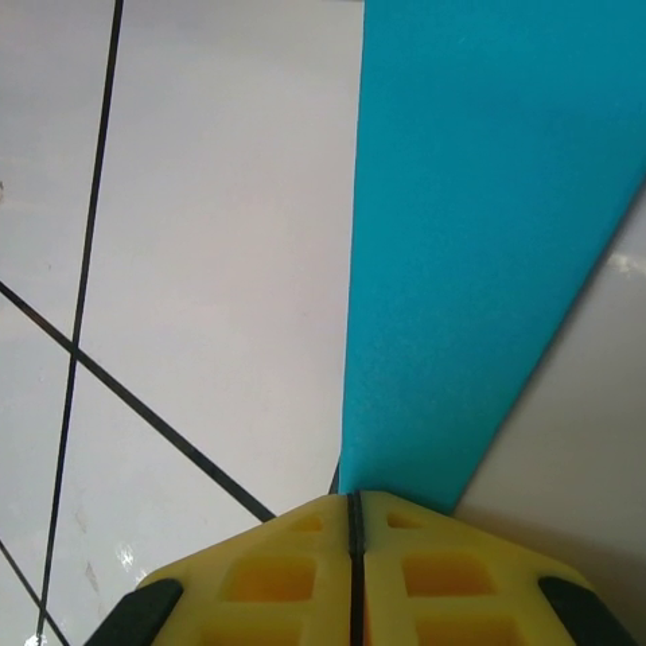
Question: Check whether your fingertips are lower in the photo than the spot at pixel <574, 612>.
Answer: No.

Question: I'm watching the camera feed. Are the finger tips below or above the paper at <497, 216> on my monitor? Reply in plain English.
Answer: The finger tips appear below the paper at <497, 216> in the shot.

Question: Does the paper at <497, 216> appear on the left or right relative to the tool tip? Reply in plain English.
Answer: To line up with the paper at <497, 216>, the gripper must shift right.

